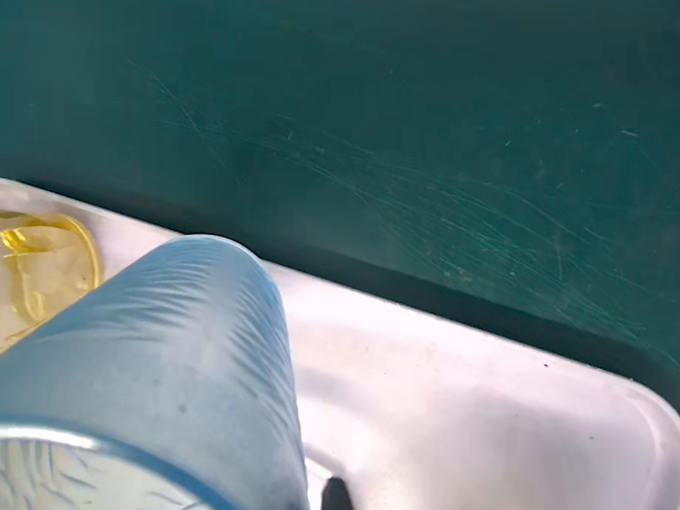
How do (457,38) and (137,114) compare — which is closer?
(457,38)

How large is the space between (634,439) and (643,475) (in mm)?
15

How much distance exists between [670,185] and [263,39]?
19.1cm

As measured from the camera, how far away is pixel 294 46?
238mm

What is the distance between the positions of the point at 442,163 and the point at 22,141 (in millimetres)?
230

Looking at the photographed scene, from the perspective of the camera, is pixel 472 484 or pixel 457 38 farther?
pixel 472 484

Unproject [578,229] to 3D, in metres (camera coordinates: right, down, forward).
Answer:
(0.103, -0.011, 0.232)

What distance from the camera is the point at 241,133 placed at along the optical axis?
0.809ft

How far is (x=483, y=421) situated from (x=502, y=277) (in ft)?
0.21

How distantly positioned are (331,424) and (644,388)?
13.5cm

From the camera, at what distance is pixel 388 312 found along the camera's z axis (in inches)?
9.62

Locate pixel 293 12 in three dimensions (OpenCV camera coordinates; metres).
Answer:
(-0.024, -0.111, 0.237)

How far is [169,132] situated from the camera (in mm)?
251

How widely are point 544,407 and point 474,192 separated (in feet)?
0.32

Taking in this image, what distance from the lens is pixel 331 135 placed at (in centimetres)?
24.1

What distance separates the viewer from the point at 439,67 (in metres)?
0.23

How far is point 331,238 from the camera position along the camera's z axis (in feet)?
0.81

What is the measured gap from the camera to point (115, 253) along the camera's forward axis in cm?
25.9

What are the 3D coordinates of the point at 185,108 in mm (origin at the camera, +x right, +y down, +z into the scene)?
(-81, -72, 249)

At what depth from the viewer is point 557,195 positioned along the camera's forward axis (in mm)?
232

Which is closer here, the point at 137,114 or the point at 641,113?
the point at 641,113
